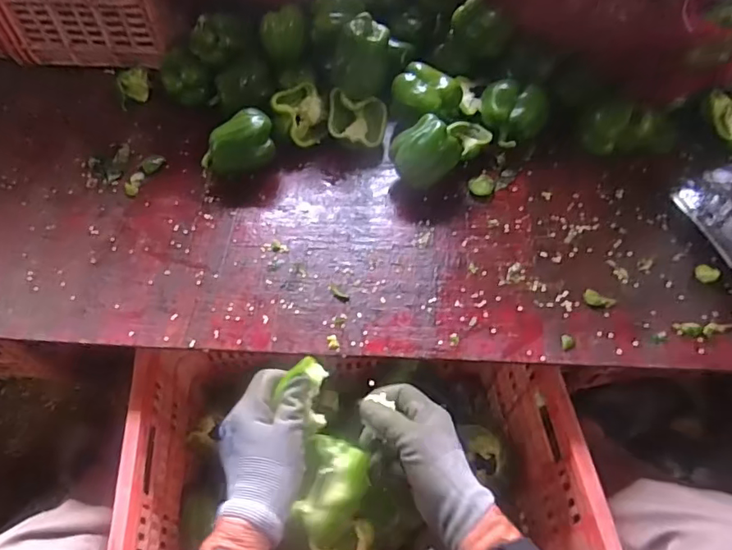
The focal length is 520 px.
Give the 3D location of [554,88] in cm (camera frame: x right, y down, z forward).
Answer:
(26.1, -26.3, 75.7)

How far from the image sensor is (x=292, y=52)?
77.4 cm

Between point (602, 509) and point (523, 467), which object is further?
point (523, 467)

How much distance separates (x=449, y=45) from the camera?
0.81 m

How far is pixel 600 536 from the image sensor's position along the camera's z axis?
55.4 cm

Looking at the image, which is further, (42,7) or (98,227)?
(42,7)

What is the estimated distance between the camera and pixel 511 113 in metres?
0.74

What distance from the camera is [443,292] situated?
623 mm

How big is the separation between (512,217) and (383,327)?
0.24 metres

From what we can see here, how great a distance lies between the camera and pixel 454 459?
434 mm

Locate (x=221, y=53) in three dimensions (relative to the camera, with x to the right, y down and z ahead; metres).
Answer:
(-0.213, -0.326, 0.744)

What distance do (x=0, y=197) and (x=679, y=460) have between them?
1.10 metres

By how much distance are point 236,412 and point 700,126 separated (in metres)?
0.71

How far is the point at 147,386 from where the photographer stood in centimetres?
61.2

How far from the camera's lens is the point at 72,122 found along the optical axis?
31.40 inches

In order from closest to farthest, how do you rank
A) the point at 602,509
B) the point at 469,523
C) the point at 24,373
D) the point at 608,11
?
the point at 469,523 → the point at 602,509 → the point at 608,11 → the point at 24,373

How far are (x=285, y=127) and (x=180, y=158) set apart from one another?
0.17m

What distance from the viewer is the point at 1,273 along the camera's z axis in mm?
620

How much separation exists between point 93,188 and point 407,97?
46.1cm

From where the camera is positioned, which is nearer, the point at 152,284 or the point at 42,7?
the point at 152,284

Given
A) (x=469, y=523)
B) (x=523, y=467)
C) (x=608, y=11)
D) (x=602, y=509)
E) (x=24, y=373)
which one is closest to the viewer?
(x=469, y=523)

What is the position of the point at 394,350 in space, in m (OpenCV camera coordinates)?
(0.029, 0.083, 0.578)

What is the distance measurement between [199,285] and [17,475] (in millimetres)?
550
